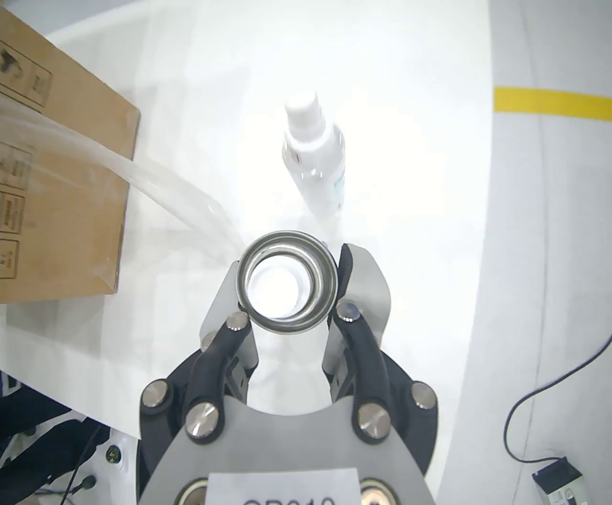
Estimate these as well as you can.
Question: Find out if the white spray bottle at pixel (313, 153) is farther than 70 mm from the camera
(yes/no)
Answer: Yes

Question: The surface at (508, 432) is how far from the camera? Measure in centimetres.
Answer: 65.8 cm

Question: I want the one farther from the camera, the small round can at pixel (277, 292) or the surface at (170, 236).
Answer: The surface at (170, 236)

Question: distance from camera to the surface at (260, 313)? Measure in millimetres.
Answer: 95 mm

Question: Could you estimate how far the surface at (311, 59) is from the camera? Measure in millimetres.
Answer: 238 mm

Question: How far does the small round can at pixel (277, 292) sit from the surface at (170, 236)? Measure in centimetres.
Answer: 22.3 cm

